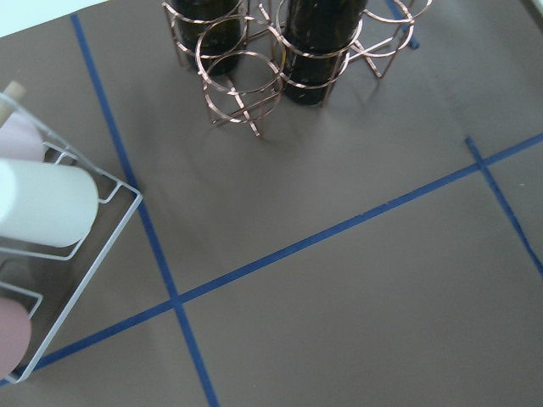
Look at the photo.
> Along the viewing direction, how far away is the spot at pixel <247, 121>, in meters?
I'd estimate 0.482 meters.
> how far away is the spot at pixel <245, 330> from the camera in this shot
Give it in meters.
It's about 0.431 meters away.
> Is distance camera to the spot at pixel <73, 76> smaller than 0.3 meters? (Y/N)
N
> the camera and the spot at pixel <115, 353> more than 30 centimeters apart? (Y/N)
Y
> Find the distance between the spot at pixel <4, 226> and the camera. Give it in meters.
Maybe 0.300 meters.
